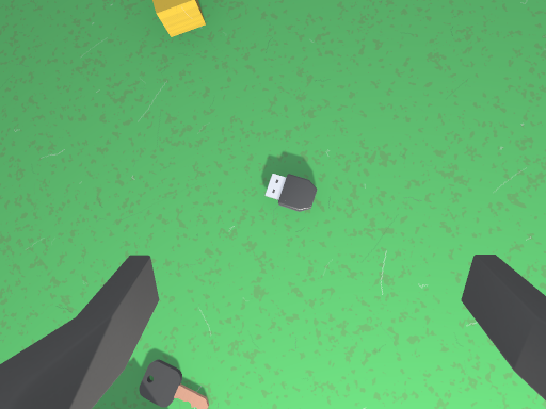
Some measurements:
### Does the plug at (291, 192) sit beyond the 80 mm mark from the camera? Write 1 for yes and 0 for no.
1

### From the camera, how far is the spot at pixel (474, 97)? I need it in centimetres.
I'd say 19.4 cm.

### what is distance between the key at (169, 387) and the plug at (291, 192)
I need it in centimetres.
About 13.1 cm apart.

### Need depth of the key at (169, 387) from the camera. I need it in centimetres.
Roughly 18.3 cm.

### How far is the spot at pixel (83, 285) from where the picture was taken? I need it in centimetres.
I'd estimate 20.1 cm.

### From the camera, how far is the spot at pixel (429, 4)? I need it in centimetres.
20.6 cm.

